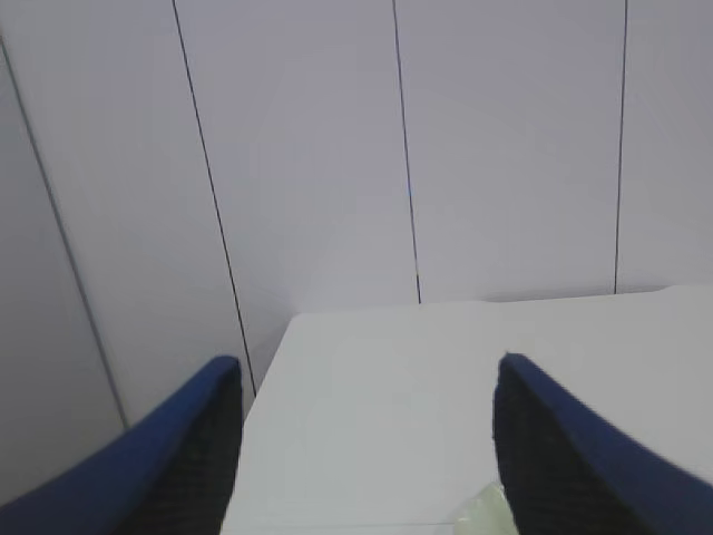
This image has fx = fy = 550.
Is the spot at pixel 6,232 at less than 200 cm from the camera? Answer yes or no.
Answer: yes
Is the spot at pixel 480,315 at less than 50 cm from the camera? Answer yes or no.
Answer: no
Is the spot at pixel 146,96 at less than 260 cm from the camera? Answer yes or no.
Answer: yes
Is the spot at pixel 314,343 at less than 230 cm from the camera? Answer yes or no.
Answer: yes
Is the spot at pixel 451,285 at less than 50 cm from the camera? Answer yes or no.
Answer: no
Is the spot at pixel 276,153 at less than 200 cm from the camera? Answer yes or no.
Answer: yes
